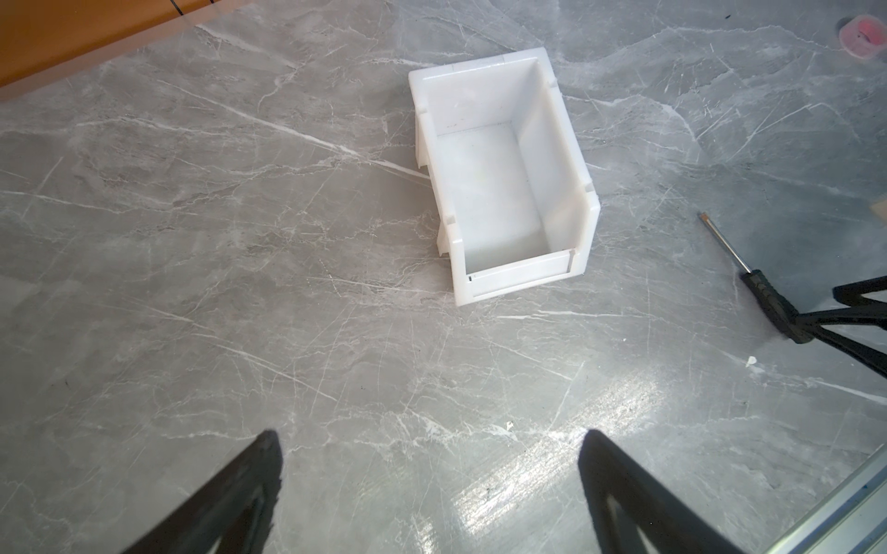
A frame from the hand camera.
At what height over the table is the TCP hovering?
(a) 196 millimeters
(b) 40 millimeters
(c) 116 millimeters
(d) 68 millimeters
(a) 196 millimeters

